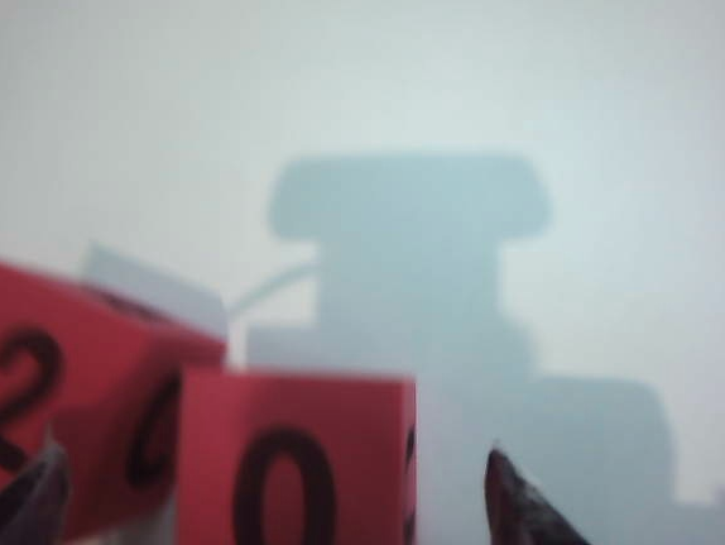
- gripper advance needed to reach the red cube at pixel (291, 459): 18 mm
